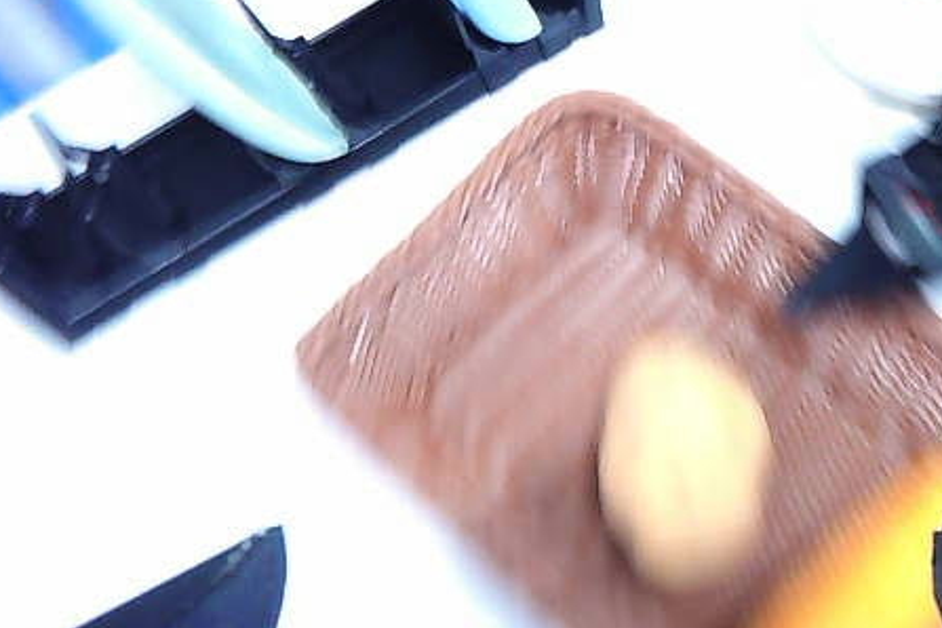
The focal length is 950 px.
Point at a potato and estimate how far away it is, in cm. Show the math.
Position in the image: (683, 454)
Edges: (599, 452), (770, 476)
Size in the image = √((770 - 599)² + (476 - 452)²) = 173 px
Real size ≈ 7.9 cm
Depth = focal length × real size / size in the image = 950 × 7.9 / 173 = 43.4 cm
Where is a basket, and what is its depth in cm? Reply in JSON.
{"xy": [559, 275], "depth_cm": 53.8}
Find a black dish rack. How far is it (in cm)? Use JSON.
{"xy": [157, 203], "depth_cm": 60.2}
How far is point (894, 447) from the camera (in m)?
0.472
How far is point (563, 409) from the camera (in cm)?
50.3
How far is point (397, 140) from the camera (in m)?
0.620
